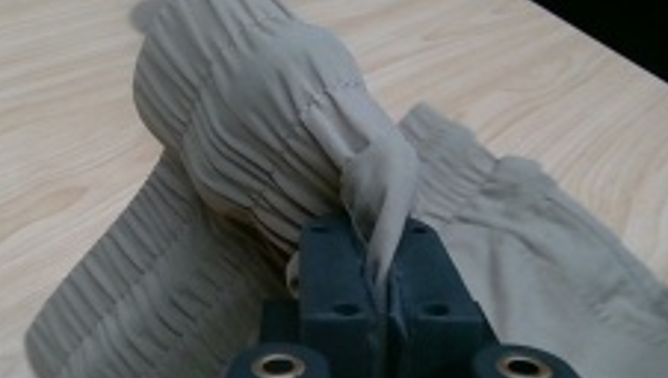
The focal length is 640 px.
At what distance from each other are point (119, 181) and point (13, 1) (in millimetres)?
154

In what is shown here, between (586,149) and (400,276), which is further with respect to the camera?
(586,149)

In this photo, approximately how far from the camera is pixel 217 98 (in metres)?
0.12

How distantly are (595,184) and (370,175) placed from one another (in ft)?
0.91

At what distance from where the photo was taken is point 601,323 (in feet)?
0.90

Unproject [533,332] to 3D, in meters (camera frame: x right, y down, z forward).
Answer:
(0.080, 0.058, 0.260)

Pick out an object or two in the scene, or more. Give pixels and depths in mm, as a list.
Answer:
- ribbed elastic waistband [264,143]: 119 mm

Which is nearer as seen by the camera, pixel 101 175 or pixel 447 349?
pixel 447 349

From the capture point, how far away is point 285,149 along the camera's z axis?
0.12 m

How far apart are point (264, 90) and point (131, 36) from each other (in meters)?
0.27

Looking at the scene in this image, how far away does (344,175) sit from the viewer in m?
0.11

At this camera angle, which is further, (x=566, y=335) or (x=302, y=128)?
(x=566, y=335)

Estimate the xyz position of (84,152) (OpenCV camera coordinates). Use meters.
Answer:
(-0.114, -0.017, 0.289)

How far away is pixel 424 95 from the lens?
0.38m

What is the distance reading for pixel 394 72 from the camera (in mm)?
386

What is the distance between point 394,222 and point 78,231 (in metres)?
0.19

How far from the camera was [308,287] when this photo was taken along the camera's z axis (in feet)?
0.28

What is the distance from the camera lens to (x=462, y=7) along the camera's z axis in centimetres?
46.1
